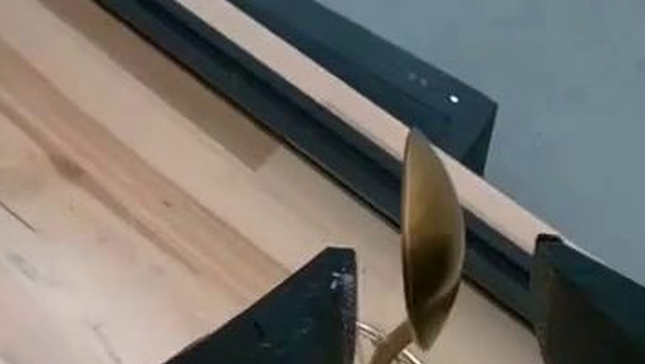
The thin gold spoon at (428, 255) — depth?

0.104 metres

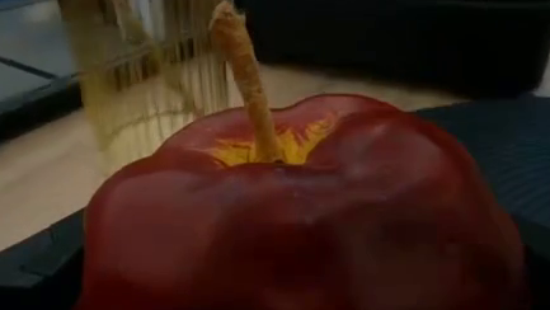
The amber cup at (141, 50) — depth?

0.177 metres

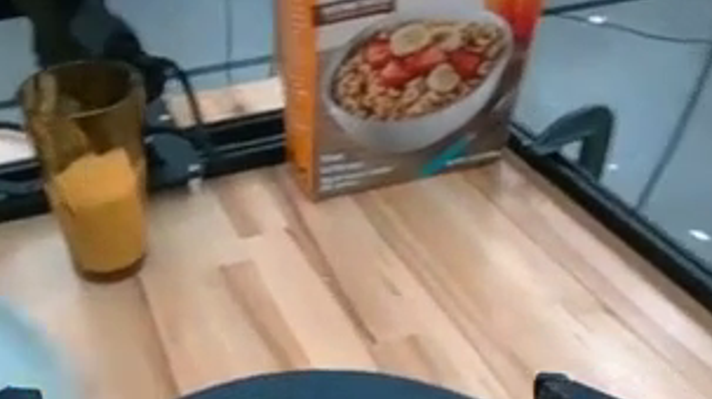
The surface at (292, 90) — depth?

0.661 metres

